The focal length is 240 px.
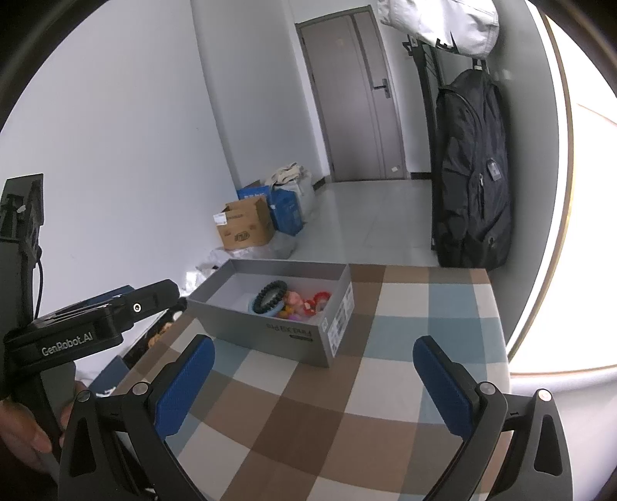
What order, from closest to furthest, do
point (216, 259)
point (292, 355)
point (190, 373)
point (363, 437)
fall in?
point (190, 373) < point (363, 437) < point (292, 355) < point (216, 259)

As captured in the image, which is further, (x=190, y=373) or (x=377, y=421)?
(x=377, y=421)

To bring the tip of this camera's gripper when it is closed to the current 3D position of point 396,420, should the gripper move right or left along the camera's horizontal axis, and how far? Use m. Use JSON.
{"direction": "right", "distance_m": 0.065}

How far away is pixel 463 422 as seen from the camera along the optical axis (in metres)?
0.05

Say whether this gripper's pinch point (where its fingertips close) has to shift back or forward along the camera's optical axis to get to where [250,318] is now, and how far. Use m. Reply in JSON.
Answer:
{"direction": "forward", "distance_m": 0.091}

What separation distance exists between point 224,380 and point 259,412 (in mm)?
62

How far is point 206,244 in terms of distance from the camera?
1.19 meters

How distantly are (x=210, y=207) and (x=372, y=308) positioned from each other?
1.18 m

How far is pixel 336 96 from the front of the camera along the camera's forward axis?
6.456ft

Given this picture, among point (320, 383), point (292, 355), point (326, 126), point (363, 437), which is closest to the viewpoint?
point (363, 437)

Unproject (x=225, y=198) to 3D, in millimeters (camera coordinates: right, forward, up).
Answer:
(-525, 1284, 407)

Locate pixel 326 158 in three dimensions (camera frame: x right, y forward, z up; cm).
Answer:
(12.9, 242.0, 120.4)

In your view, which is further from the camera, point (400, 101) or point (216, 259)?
point (400, 101)

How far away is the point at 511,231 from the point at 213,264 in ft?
4.19

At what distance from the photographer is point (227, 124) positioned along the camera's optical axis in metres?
1.23

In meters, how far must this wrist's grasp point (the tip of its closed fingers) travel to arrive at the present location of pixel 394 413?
0.11

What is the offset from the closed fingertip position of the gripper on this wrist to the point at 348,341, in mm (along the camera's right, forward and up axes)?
(34, 116, -42)

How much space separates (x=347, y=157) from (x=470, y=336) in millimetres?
2487

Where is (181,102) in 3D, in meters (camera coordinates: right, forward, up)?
(-0.699, 0.871, 0.866)

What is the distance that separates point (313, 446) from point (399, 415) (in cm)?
7.4

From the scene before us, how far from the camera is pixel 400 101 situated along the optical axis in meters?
1.76

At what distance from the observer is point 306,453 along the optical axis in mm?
148

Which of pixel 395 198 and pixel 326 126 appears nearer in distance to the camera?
pixel 395 198

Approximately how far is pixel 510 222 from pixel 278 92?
2040mm

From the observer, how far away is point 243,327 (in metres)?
0.24

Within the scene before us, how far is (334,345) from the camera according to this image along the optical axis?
8.97 inches

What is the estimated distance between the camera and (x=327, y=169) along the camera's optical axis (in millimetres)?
2496
